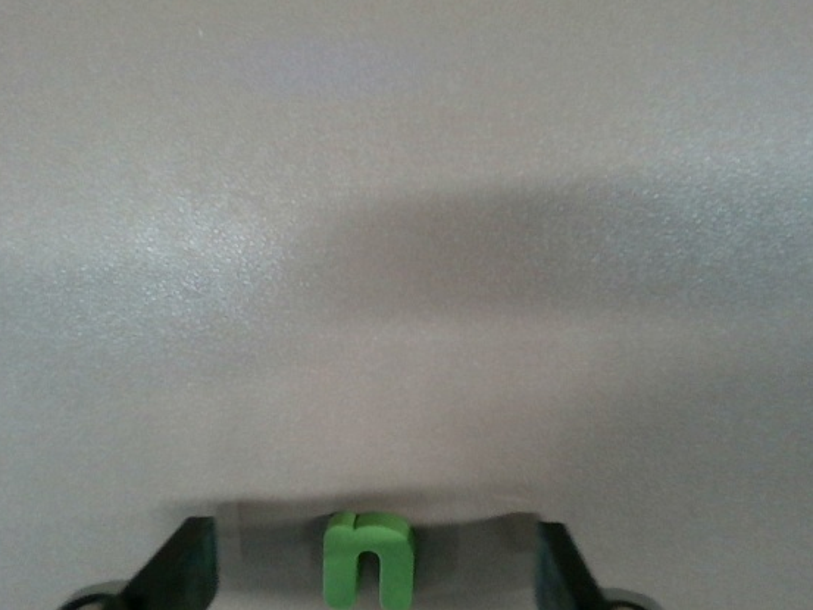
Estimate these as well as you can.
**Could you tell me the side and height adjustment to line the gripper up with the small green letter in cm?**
Right 0.3 cm / up 1.3 cm.

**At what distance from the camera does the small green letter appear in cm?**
14.5 cm.

